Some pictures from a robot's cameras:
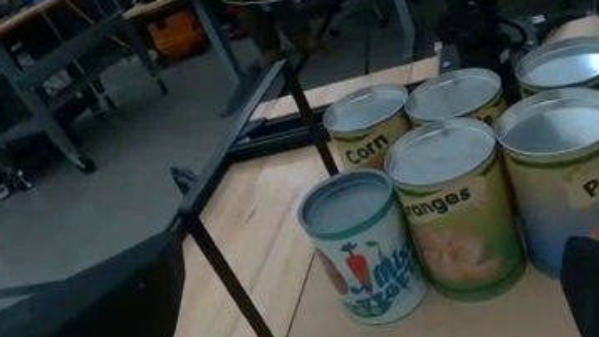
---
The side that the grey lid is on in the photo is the right.
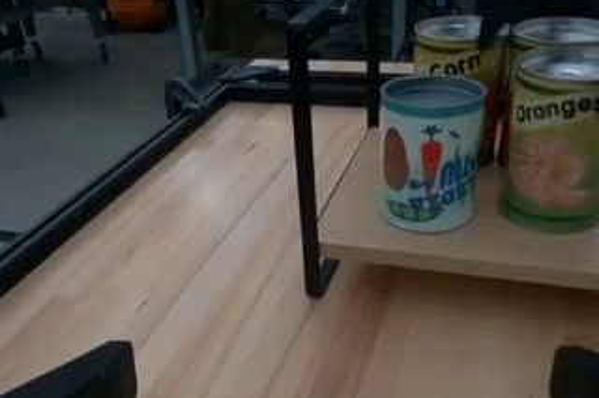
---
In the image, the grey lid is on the right.
